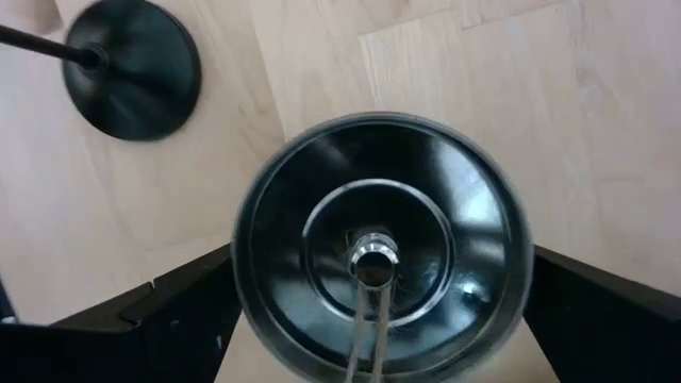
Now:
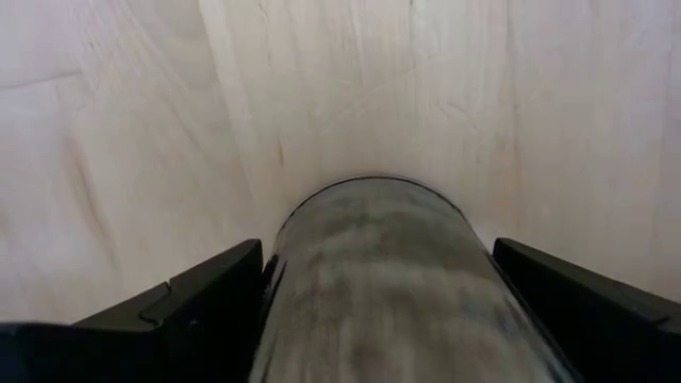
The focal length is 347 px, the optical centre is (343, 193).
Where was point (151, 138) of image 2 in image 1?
hidden
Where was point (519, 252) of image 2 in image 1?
on the gripper
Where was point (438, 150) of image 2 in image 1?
hidden
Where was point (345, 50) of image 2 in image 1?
hidden
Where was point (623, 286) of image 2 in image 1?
on the gripper
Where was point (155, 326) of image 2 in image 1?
on the gripper
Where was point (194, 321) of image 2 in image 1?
on the gripper
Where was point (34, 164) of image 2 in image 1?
hidden
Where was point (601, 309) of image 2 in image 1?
on the gripper
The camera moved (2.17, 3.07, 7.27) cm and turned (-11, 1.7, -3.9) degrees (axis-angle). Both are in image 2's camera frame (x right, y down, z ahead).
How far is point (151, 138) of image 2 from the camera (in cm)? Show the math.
Same point in image 1: hidden, so can't triangulate
Depth by eye: about 13.4 cm
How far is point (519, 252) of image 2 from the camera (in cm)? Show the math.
Same point in image 1: it moves with the camera, so can't triangulate
Depth by eye: about 9.3 cm
